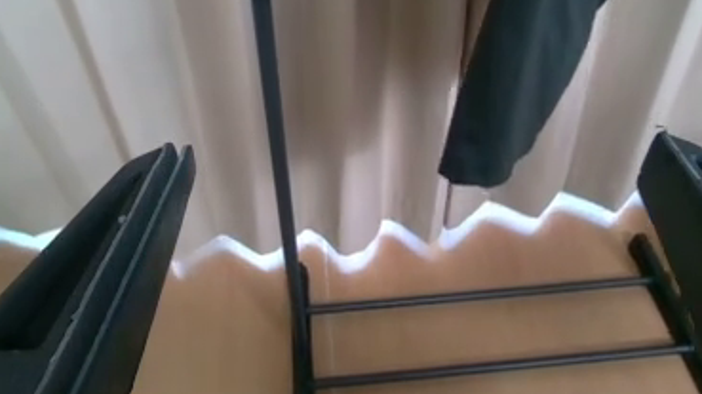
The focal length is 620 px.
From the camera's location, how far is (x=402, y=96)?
3.913 feet

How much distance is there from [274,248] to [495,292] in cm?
49.8

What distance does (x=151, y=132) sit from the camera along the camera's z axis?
1.172 m

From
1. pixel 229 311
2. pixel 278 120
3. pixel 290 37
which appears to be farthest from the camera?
pixel 229 311

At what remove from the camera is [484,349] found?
121.2 cm

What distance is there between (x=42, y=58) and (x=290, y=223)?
1.735 ft

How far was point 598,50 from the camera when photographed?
46.42 inches

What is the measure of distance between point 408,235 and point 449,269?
12.5cm

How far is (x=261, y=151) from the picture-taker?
1.227m

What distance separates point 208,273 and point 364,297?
0.356 meters

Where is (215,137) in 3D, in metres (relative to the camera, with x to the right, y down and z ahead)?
(-0.261, -0.114, 1.211)

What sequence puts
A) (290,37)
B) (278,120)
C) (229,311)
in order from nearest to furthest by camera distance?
(278,120)
(290,37)
(229,311)

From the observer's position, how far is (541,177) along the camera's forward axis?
1347 mm

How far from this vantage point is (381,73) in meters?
1.162

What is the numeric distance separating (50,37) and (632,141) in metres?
1.134

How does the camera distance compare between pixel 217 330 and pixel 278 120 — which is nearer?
pixel 278 120

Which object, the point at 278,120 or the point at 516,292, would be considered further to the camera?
the point at 516,292

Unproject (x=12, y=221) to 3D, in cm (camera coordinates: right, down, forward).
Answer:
(-72.9, 5.4, 135.5)

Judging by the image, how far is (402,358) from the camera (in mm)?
1204

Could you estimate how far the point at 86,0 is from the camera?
0.982m

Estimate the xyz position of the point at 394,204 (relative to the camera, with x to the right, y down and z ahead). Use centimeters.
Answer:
(9.9, 1.7, 139.5)

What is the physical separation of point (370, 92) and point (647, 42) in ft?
1.735

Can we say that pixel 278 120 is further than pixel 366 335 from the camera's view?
No
